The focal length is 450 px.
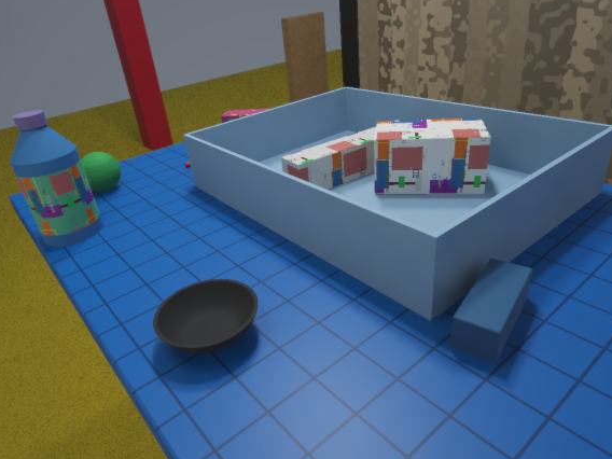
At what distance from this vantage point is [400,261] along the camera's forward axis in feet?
1.15

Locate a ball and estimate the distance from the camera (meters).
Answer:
(101, 170), 0.607 meters

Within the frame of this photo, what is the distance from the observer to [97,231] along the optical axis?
1.723 ft

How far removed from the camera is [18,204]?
62.7 centimetres

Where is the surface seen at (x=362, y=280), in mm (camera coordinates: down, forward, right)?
(45, 398, 50)

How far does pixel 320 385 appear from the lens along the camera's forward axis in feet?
0.99

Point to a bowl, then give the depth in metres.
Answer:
[206, 316], 0.368 metres

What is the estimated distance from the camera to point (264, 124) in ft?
2.17

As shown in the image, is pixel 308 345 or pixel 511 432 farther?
pixel 308 345

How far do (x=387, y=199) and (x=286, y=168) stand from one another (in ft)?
0.43

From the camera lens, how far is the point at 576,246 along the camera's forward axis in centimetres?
41.8

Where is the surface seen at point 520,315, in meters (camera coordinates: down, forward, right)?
(0.065, 0.345, 0.163)

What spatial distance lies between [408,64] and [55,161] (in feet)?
2.44

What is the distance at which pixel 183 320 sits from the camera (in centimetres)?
36.2

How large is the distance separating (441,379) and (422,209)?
0.24 m

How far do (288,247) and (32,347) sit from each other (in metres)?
1.31

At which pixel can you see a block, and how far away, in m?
(490, 310), 0.310 m

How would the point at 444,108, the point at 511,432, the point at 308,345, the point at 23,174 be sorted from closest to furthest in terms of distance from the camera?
1. the point at 511,432
2. the point at 308,345
3. the point at 23,174
4. the point at 444,108

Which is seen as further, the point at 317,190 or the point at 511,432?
the point at 317,190

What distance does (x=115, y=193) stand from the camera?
62.9 cm

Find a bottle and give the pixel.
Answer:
(54, 182)
